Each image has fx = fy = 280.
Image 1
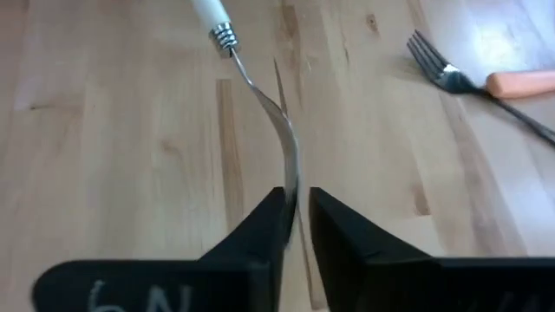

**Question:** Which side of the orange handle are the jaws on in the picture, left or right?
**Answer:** Left.

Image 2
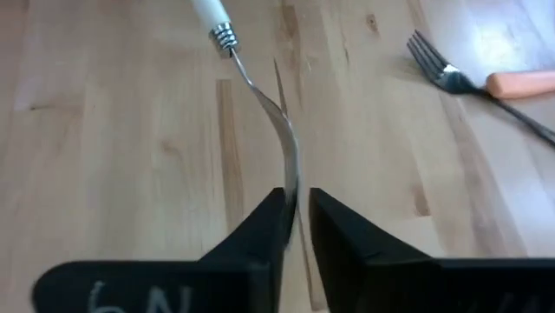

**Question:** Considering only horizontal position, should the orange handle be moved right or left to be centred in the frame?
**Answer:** Left.

